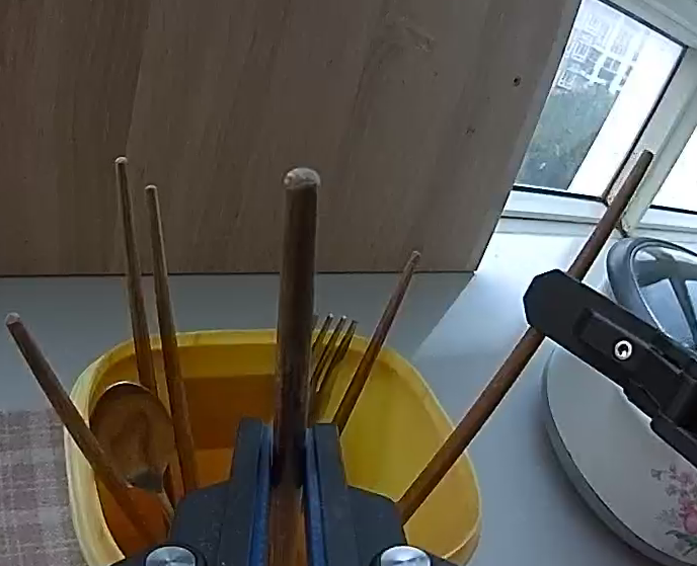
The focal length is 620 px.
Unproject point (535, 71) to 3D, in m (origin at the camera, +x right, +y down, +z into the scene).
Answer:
(0.177, -0.195, 0.540)

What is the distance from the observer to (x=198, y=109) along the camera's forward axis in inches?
16.25

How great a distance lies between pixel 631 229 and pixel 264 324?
2.323 feet

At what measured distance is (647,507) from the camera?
1.248ft

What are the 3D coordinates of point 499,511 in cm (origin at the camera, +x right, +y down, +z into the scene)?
(10.9, 15.9, 40.9)

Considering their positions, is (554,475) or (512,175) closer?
(554,475)

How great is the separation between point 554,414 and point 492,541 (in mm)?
119

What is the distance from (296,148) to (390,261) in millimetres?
168

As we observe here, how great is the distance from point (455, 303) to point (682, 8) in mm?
485

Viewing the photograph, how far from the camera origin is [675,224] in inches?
41.97

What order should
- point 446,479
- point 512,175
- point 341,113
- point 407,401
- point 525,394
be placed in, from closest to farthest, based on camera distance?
point 446,479, point 407,401, point 341,113, point 525,394, point 512,175

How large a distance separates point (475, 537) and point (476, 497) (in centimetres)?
1.6

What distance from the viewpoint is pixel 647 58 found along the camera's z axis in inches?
30.99

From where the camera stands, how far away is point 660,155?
2.857 ft

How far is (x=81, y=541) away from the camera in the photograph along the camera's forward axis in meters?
0.16

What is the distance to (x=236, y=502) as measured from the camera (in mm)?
91

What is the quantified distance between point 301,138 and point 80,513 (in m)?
0.35

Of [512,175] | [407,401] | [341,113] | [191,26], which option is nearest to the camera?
[407,401]

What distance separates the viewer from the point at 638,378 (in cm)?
14.8

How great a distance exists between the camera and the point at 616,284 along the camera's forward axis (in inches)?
16.50

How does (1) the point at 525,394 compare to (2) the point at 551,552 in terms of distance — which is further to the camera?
(1) the point at 525,394

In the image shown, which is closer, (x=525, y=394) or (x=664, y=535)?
(x=664, y=535)

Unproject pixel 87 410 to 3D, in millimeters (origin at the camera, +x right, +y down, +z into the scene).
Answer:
(-86, 43, 191)
